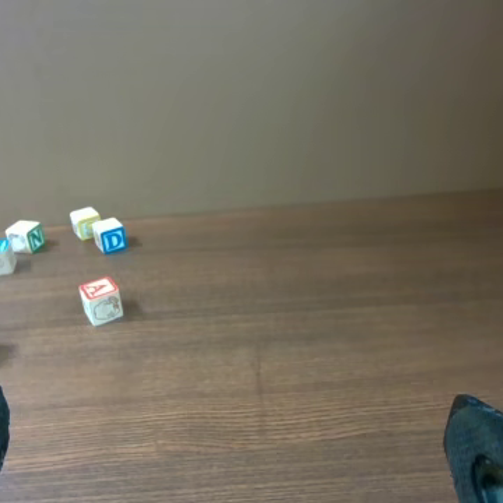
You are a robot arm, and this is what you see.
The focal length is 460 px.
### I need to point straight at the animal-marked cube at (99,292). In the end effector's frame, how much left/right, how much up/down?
12.0 centimetres to the left; 13.9 centimetres down

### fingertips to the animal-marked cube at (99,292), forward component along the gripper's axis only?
29.3 centimetres

